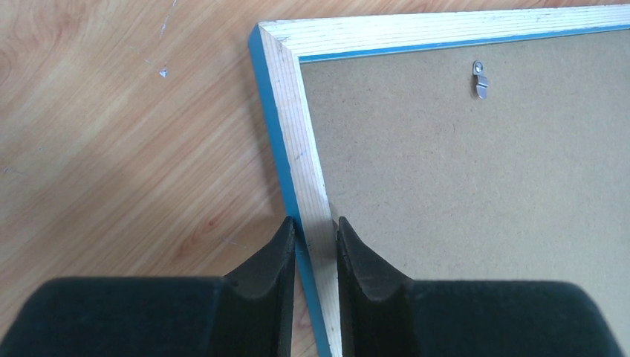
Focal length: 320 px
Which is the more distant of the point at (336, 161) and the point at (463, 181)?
the point at (463, 181)
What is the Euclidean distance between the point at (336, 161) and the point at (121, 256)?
10.0 cm
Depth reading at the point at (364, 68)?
16.1 cm
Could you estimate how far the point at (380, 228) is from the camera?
16.7 cm
